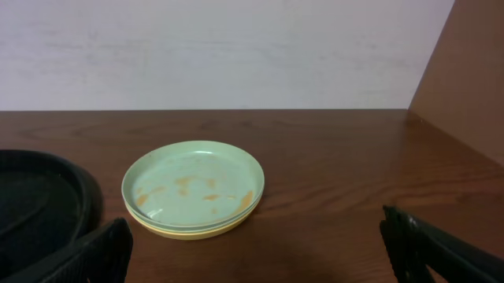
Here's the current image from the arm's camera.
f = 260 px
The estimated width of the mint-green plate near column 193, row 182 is 178 mm.
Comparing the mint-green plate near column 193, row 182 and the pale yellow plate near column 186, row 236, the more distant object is the mint-green plate.
